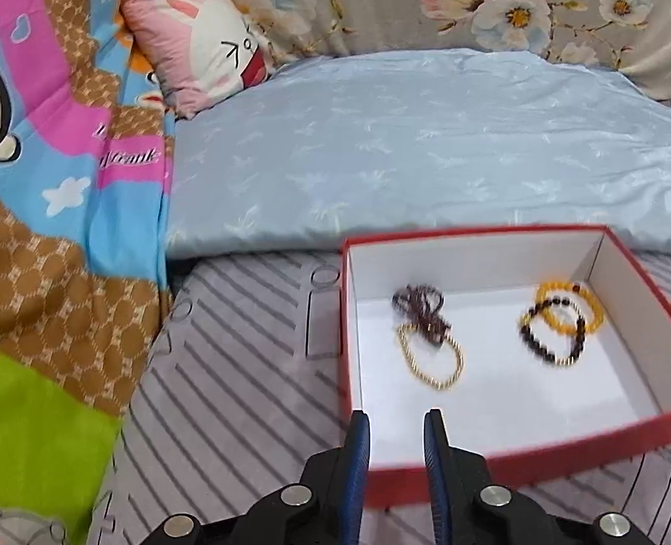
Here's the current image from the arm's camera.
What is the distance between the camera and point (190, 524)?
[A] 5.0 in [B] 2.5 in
B

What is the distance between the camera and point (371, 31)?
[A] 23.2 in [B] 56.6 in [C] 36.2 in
C

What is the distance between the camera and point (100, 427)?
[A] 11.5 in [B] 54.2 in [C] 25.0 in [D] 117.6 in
A

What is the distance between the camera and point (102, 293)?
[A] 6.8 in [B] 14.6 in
B

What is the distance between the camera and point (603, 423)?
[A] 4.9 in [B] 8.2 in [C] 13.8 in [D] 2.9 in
B

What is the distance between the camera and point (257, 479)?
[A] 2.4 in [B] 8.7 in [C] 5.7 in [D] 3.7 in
B

